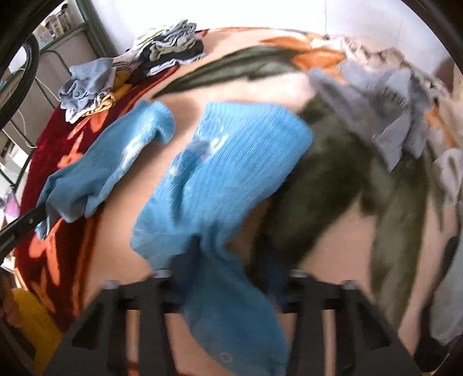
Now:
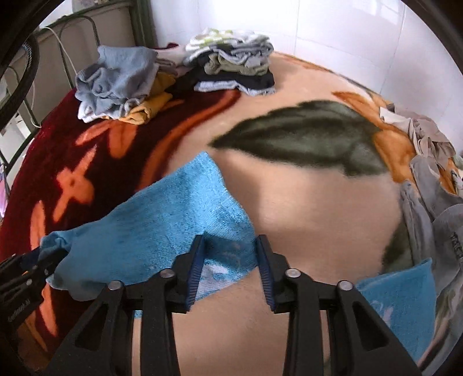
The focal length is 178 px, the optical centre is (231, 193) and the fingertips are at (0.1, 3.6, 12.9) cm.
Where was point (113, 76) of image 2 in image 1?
[85, 83]
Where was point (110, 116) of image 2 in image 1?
[88, 110]
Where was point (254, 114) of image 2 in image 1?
[185, 72]
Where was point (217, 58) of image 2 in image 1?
[155, 47]
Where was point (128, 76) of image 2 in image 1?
[95, 79]
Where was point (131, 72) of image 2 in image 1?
[97, 76]
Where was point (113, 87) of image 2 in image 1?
[86, 89]
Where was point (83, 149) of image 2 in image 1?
[74, 139]
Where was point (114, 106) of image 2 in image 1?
[90, 101]
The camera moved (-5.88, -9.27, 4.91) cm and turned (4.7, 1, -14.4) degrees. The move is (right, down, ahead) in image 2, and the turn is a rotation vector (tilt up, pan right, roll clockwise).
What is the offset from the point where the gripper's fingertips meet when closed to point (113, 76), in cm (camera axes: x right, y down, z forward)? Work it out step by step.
In image 1: (85, 83)
Lens distortion: too large to triangulate
Depth by eye ≈ 16.1 cm
Right of the camera ≈ -15.9 cm
Down from the camera ≈ -15.8 cm
From the fingertips = (right, down, depth) - fingertips = (-15.9, -15.8, 16.1) - (0.1, 3.6, 12.9) = (-16.0, -19.4, 3.2) cm
Would closing now pinch that exact spot? no
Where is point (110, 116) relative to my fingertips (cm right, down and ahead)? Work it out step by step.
In image 1: (88, 110)
Lens distortion: too large to triangulate
Depth by eye ≈ 18.3 cm
Right of the camera ≈ -16.5 cm
Down from the camera ≈ -10.5 cm
From the fingertips = (right, down, depth) - fingertips = (-16.5, -10.5, 18.3) - (0.1, 3.6, 12.9) = (-16.6, -14.1, 5.4) cm
Would closing now pinch that exact spot? no
